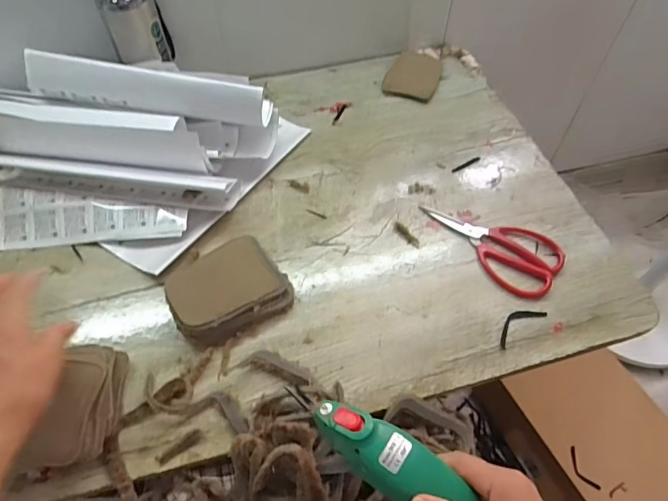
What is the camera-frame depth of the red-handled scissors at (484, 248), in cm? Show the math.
Edges: (419, 206), (552, 283)
Physical size across the line of sight: about 20.1 cm
Apparent size = sqrt((552 - 419)^2 + (283 - 206)^2) = 154 px
Focal length: about 460 px
Distance = focal length * physical size / apparent size = 460 * 20.1 / 154 = 60.0 cm
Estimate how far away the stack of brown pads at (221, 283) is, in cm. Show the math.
Edges: (178, 329), (287, 275)
Physical size across the line of sight: about 14.2 cm
Apparent size = sqrt((287 - 178)^2 + (329 - 275)^2) = 122 px
Distance = focal length * physical size / apparent size = 460 * 14.2 / 122 = 53.5 cm
